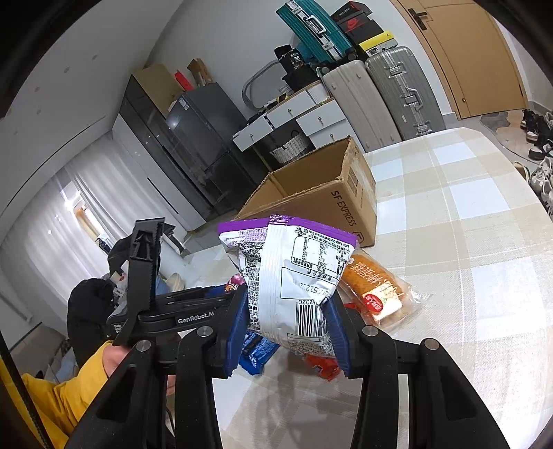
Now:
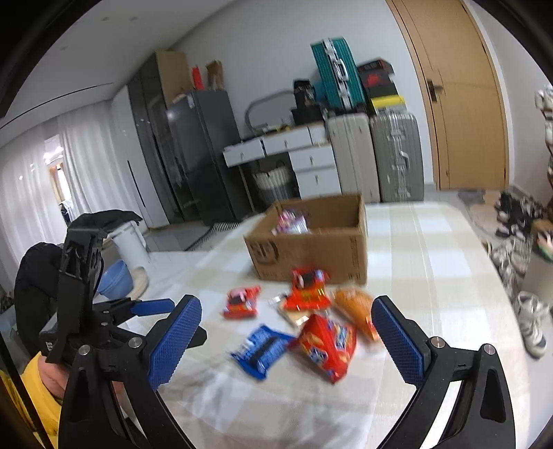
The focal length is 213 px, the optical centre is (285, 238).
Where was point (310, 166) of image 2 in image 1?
[322, 126]
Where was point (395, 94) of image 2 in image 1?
[380, 31]
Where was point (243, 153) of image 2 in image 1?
[252, 134]
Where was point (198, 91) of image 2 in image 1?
[188, 92]
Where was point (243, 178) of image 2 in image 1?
[262, 158]
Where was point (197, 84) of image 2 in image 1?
[185, 86]
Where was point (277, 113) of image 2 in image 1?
[273, 87]
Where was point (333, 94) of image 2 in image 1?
[318, 50]
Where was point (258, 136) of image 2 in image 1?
[260, 113]
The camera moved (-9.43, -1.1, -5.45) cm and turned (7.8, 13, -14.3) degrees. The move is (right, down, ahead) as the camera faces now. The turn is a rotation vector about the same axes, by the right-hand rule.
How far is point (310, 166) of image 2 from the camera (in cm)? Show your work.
In image 1: (322, 126)
Lens distortion: too large to triangulate
Depth by eye ≈ 175.5 cm
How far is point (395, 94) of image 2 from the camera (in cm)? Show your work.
In image 1: (380, 31)
Lens distortion: too large to triangulate
Depth by eye ≈ 126.9 cm
